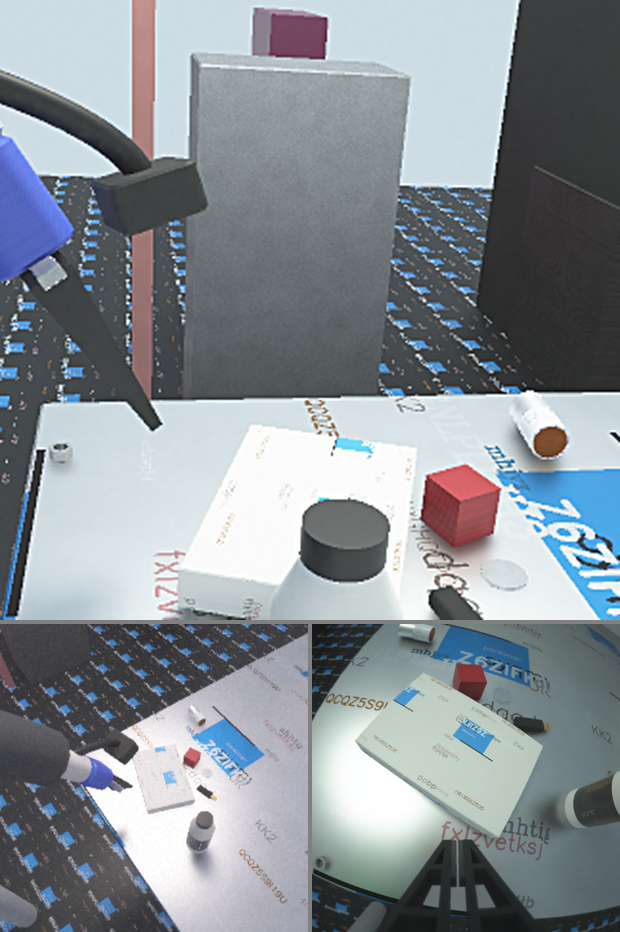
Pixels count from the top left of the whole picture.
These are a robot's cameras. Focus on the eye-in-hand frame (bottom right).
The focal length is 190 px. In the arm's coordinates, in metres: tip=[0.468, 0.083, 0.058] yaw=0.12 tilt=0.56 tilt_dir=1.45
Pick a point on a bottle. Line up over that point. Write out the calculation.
Bottle: at (617, 797)
Spot straight below the gripper: (443, 840)
Error right in the picture ≈ 0.135 m
Error up in the picture ≈ 0.024 m
Picture right, in the arm's axes = (cos(yaw), sin(yaw)) = (cos(0.12), sin(0.12)) = (0.993, 0.120)
Picture up, in the arm's axes = (-sin(yaw), cos(yaw)) = (-0.120, 0.993)
Move = error right × picture right + error up × picture up = 0.135 × (0.993, 0.120) + 0.024 × (-0.120, 0.993) = (0.131, 0.040) m
New position = tip + move = (0.468, 0.083) + (0.131, 0.040) = (0.599, 0.123) m
Length of the move = √(0.131² + 0.040²) = 0.137 m
Lined up to begin with (within 0.02 m)? 0.137 ≥ 0.02, so no
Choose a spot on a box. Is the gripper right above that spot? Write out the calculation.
Box: at (453, 752)
Spot straight below the gripper: (443, 840)
Error right in the picture ≈ 0.006 m
Error up in the picture ≈ 0.074 m
Picture right, in the arm's axes = (cos(yaw), sin(yaw)) = (cos(0.12), sin(0.12)) = (0.993, 0.120)
Picture up, in the arm's axes = (-sin(yaw), cos(yaw)) = (-0.120, 0.993)
Move = error right × picture right + error up × picture up = 0.006 × (0.993, 0.120) + 0.074 × (-0.120, 0.993) = (-0.003, 0.074) m
New position = tip + move = (0.468, 0.083) + (-0.003, 0.074) = (0.465, 0.157) m
Length of the move = √((-0.003)² + 0.074²) = 0.074 m
Lined up (within 0.02 m)? 0.074 ≥ 0.02, so no
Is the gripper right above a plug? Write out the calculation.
Plug: at (531, 724)
Spot straight below the gripper: (443, 840)
Error right in the picture ≈ 0.097 m
Error up in the picture ≈ 0.123 m
Picture right, in the arm's axes = (cos(yaw), sin(yaw)) = (cos(0.12), sin(0.12)) = (0.993, 0.120)
Picture up, in the arm's axes = (-sin(yaw), cos(yaw)) = (-0.120, 0.993)
Move = error right × picture right + error up × picture up = 0.097 × (0.993, 0.120) + 0.123 × (-0.120, 0.993) = (0.082, 0.134) m
New position = tip + move = (0.468, 0.083) + (0.082, 0.134) = (0.550, 0.217) m
Length of the move = √(0.082² + 0.134²) = 0.157 m
Lined up (within 0.02 m)? 0.157 ≥ 0.02, so no
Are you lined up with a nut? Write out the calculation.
Nut: at (318, 864)
Spot straight below the gripper: (443, 840)
Error right in the picture ≈ -0.120 m
Error up in the picture ≈ -0.031 m
Picture right, in the arm's axes = (cos(yaw), sin(yaw)) = (cos(0.12), sin(0.12)) = (0.993, 0.120)
Picture up, in the arm's axes = (-sin(yaw), cos(yaw)) = (-0.120, 0.993)
Move = error right × picture right + error up × picture up = -0.120 × (0.993, 0.120) + (-0.031) × (-0.120, 0.993) = (-0.115, -0.045) m
New position = tip + move = (0.468, 0.083) + (-0.115, -0.045) = (0.353, 0.038) m
Length of the move = √((-0.115)² + (-0.045)²) = 0.123 m
Lined up (within 0.02 m)? 0.123 ≥ 0.02, so no
